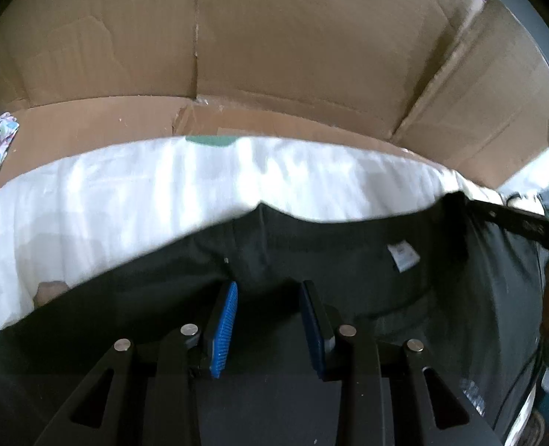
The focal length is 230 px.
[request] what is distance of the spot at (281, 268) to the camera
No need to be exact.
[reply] 5 inches.
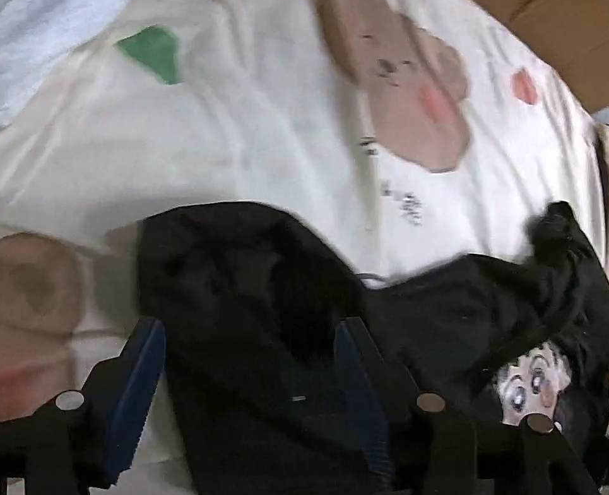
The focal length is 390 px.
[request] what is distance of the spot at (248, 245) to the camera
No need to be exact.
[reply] 8 inches.
